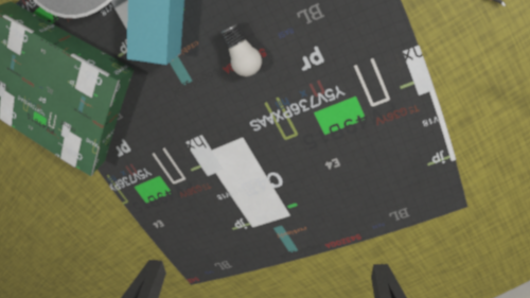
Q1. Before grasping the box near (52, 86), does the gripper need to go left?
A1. yes

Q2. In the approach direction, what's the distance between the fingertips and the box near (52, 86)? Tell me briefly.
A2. 0.258 m more.

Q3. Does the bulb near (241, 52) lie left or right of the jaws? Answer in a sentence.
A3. Pretty sure it's left.

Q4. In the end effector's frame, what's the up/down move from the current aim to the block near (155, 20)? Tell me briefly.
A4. Target offset 0.029 m up.

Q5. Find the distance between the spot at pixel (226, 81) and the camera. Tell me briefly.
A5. About 0.371 m from the camera.

